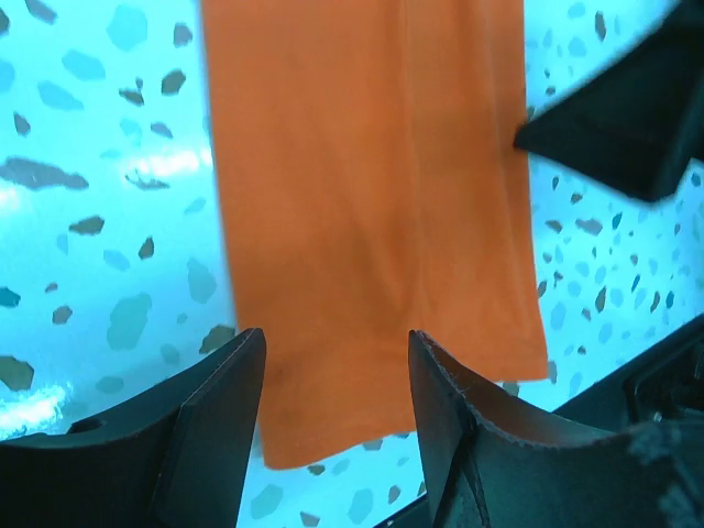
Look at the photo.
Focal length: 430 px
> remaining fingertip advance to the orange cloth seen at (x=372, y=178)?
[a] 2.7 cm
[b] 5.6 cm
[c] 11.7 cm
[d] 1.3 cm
c
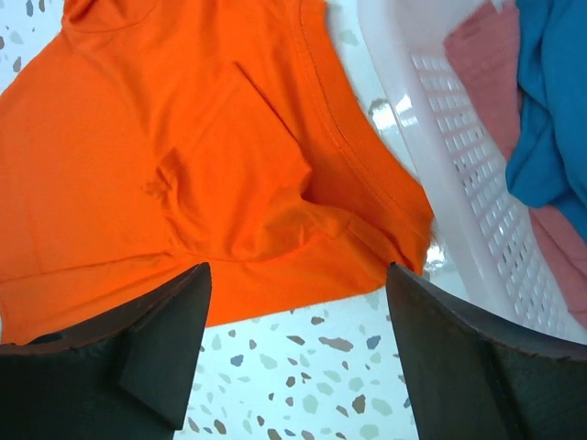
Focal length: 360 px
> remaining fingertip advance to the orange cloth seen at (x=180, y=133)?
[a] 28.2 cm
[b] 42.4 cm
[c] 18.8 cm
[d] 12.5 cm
c
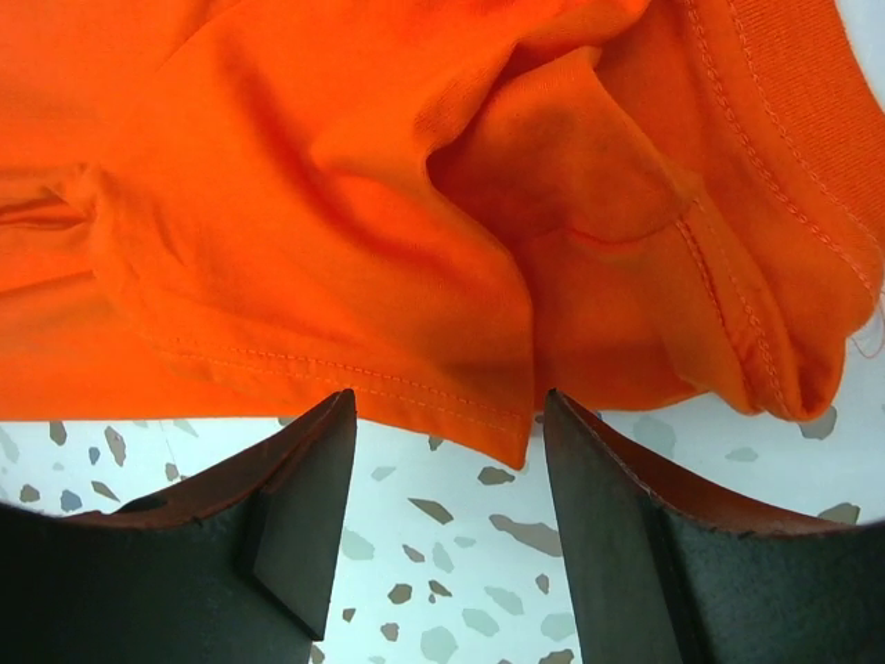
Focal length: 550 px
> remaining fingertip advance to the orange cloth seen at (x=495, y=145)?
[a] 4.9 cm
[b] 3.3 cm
b
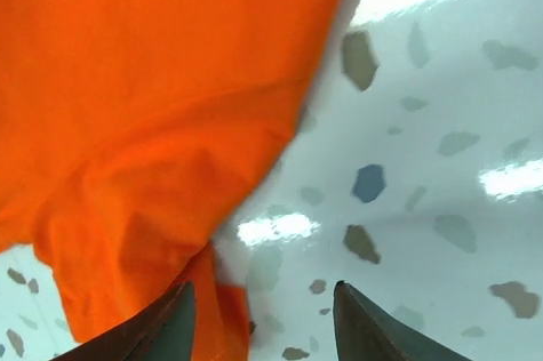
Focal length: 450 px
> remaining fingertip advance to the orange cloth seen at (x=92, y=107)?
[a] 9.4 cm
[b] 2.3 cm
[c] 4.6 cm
a
